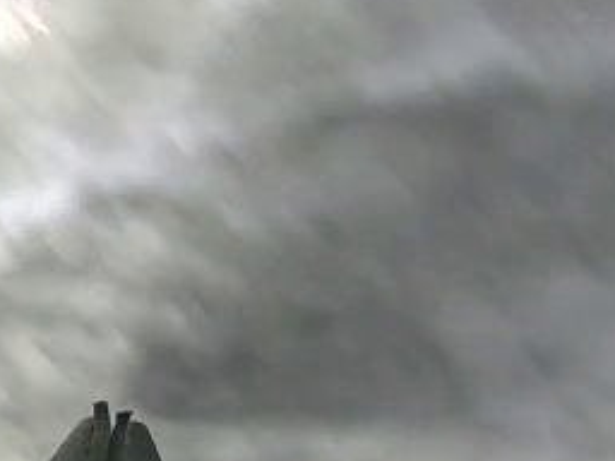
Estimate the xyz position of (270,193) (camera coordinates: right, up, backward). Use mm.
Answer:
(-6, 5, -136)

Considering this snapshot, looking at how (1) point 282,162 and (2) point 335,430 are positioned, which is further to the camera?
(2) point 335,430

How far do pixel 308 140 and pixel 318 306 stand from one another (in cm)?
2.7

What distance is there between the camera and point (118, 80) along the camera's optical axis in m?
0.13

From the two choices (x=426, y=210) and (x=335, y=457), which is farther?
(x=335, y=457)

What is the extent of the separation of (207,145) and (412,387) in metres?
0.05

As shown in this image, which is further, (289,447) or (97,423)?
(289,447)

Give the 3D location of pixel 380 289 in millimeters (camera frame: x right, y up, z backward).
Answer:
(11, -9, -145)

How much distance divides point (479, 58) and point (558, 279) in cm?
3.7

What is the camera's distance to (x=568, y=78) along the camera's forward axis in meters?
0.13

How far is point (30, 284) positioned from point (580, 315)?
0.08m

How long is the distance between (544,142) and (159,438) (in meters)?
0.08

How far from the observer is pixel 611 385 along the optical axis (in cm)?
15.7

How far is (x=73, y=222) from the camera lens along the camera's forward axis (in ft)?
0.45

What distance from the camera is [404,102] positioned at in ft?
0.43

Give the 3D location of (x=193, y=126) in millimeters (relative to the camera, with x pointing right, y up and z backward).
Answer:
(-16, 14, -130)

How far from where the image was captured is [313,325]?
14.8 cm

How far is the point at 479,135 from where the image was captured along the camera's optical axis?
0.13m

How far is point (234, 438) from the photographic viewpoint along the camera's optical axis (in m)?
0.16

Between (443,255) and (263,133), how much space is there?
1.29 inches

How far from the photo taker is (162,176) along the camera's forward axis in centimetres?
13.4
